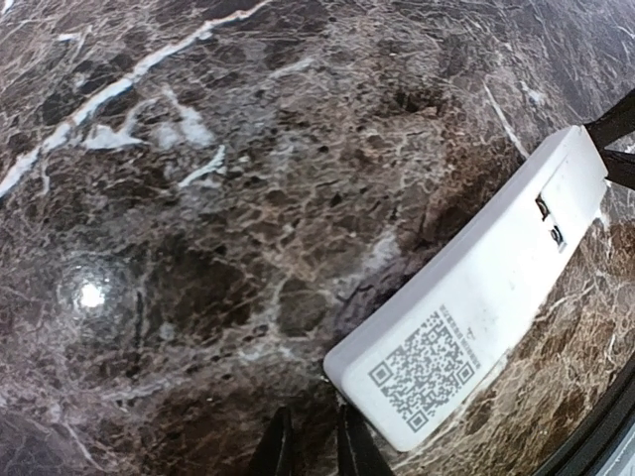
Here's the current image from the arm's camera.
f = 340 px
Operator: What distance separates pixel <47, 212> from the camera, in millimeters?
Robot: About 87mm.
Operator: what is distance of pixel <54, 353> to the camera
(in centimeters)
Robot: About 8.3cm.
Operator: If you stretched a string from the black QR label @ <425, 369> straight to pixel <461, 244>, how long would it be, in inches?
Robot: About 1.6in.
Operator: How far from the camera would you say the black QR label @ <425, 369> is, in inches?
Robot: About 3.3in.
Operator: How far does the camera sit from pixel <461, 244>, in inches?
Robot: About 3.8in.
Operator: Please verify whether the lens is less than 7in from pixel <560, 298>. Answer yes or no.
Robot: Yes.
